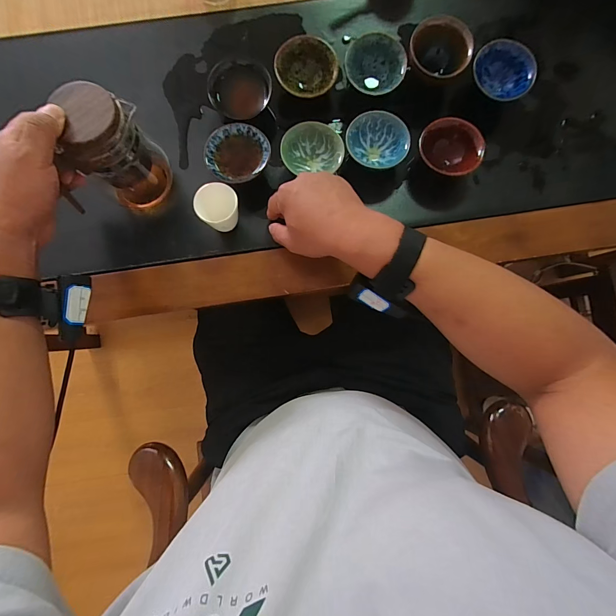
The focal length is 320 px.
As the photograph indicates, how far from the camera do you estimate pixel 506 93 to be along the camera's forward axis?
18.42 inches

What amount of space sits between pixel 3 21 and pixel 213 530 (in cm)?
71.2

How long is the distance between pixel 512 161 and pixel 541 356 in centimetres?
32.7

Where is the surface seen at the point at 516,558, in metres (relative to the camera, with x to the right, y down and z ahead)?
(0.129, 0.155, 0.199)

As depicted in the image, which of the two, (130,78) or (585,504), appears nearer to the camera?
(585,504)

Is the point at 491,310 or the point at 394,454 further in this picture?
the point at 394,454

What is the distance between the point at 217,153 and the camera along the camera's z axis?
0.439 metres

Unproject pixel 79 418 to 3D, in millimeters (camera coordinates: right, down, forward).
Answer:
(-769, 371, 1088)

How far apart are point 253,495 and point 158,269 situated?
0.309 meters

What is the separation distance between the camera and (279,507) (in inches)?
10.37

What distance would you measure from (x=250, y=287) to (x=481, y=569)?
0.358 m

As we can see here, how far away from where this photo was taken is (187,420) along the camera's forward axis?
1092 millimetres

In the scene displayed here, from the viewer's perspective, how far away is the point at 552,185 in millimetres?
462

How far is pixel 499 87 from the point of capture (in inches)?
18.59

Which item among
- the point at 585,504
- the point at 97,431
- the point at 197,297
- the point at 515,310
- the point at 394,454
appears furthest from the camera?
the point at 97,431

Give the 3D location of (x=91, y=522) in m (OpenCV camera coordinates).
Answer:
(-0.681, 0.677, 1.018)

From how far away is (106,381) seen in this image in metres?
1.126

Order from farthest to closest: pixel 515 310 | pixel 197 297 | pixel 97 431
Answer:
pixel 97 431 > pixel 197 297 > pixel 515 310

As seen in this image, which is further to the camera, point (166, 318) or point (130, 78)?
point (166, 318)

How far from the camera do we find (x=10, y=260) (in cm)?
29.1

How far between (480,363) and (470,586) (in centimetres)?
18.5

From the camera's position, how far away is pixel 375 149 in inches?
18.43

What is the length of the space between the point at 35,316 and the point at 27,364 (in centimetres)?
4.9
